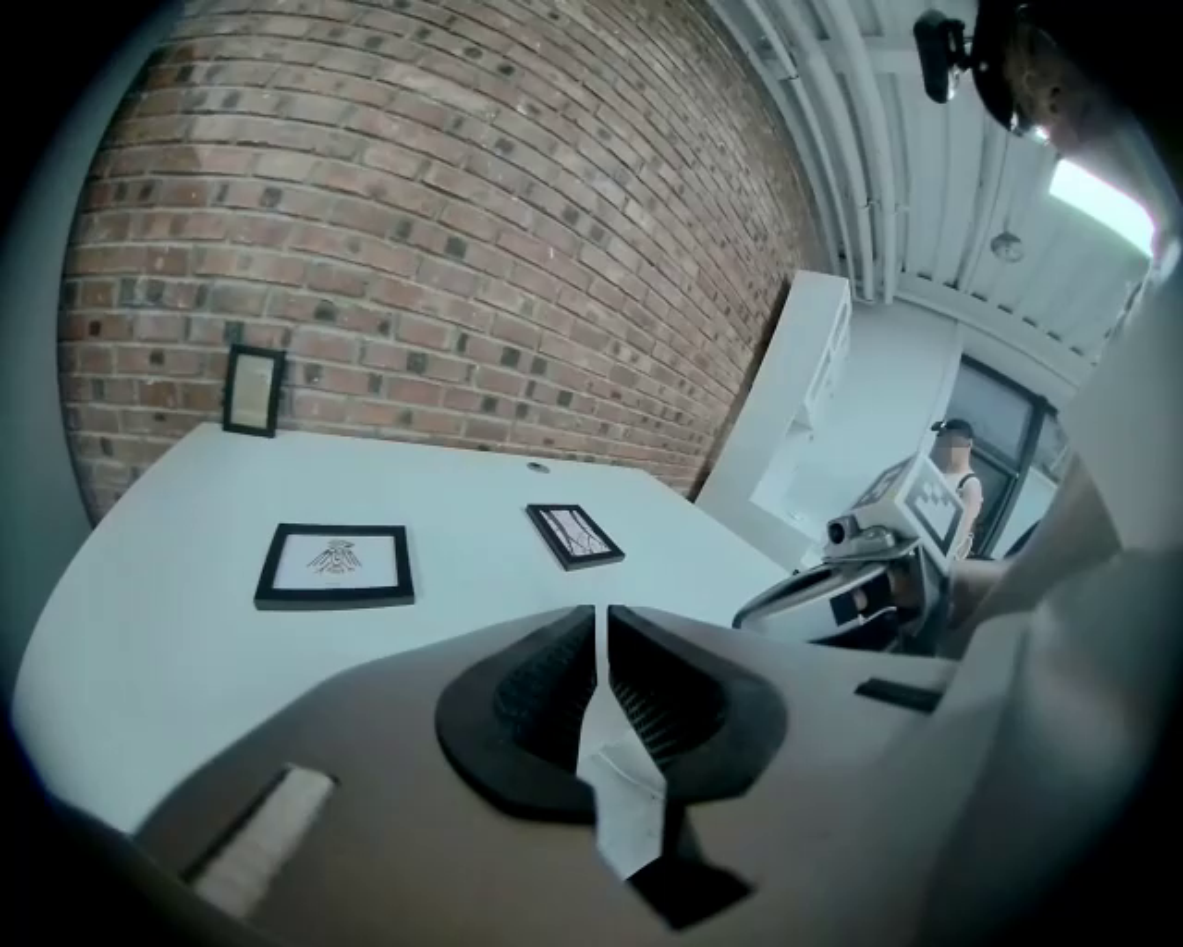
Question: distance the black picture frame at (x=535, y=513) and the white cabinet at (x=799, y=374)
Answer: 126.7 cm.

